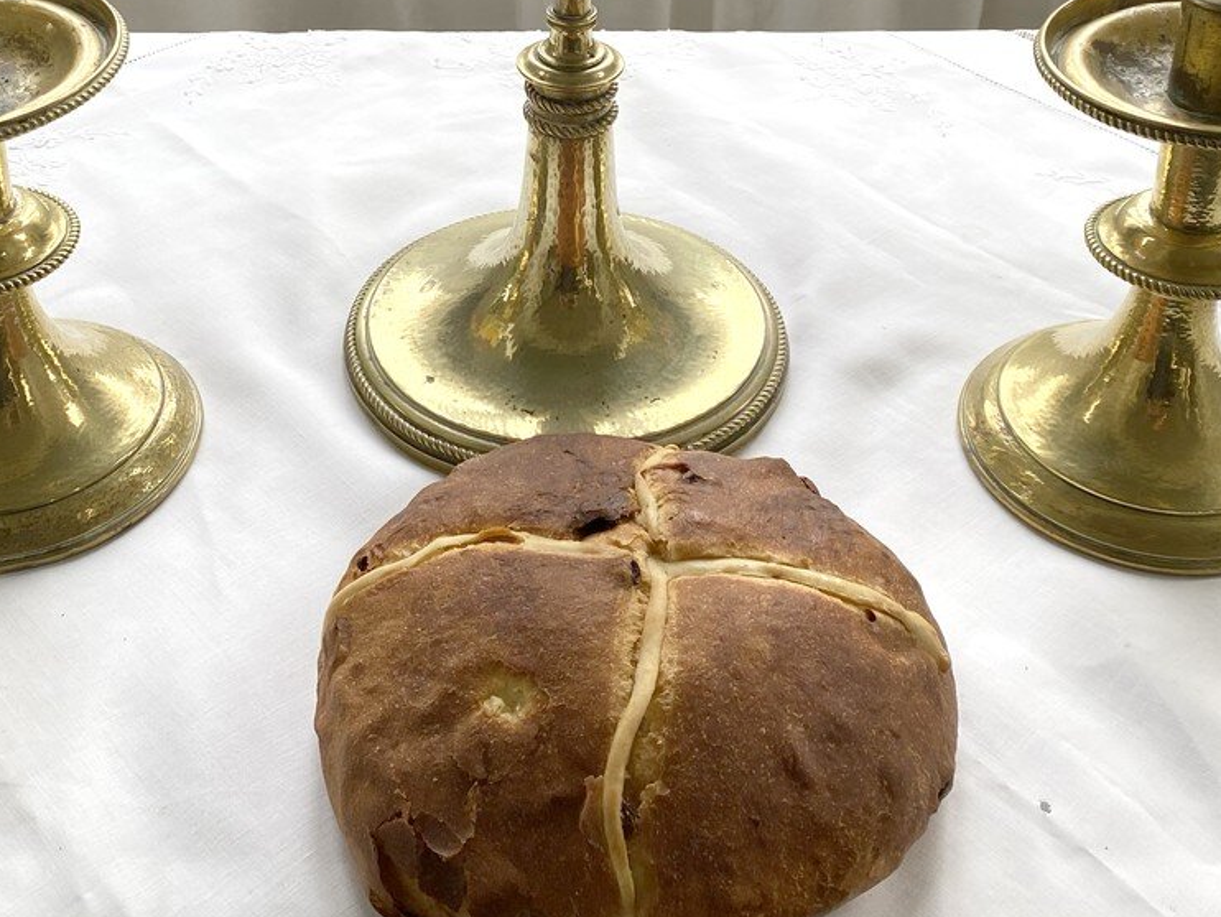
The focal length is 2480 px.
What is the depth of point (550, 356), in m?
1.022
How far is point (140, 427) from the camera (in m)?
0.991
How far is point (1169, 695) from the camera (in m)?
0.886
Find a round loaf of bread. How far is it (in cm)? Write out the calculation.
Location: (627, 707)
Endpoints: (320, 715), (950, 697)
Size in pixels = √((950 − 320)² + (715 − 697)²) = 630 px
Physical size ≈ 20.4 cm
Depth = focal length × physical size / size in pixels = 2480 × 20.4 / 630 = 80.3 cm
